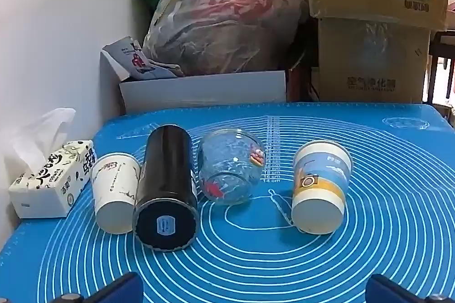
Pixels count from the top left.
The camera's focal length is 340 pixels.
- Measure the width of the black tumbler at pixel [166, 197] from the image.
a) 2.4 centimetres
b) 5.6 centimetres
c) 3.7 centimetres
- b)
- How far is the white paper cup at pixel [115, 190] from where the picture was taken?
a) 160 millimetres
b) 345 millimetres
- b)
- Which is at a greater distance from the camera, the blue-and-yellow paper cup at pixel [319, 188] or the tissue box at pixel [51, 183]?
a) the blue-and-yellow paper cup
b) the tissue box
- b)
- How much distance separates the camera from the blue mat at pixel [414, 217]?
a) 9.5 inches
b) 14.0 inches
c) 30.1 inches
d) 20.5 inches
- b)
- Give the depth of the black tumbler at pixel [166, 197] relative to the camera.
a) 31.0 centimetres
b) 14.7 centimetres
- a)
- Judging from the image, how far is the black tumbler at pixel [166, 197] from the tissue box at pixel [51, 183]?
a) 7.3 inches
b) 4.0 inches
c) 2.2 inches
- a)
